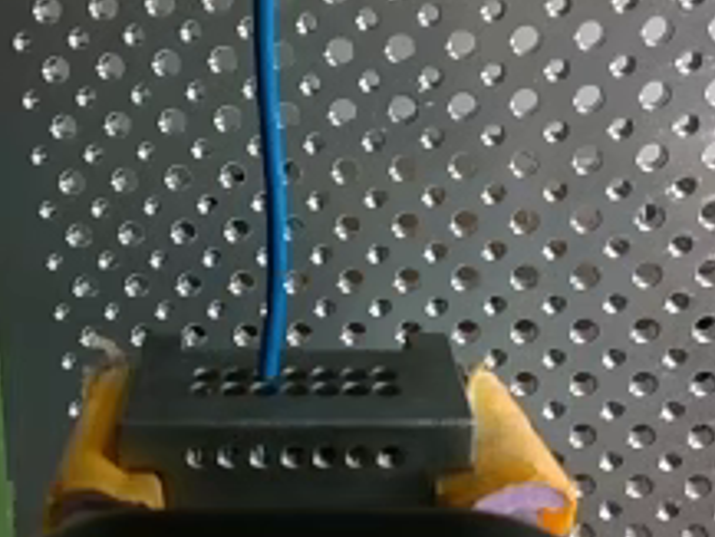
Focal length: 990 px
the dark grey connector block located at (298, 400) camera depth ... 120 millimeters
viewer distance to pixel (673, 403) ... 364 millimeters
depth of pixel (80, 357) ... 373 millimeters
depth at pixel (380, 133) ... 340 millimeters
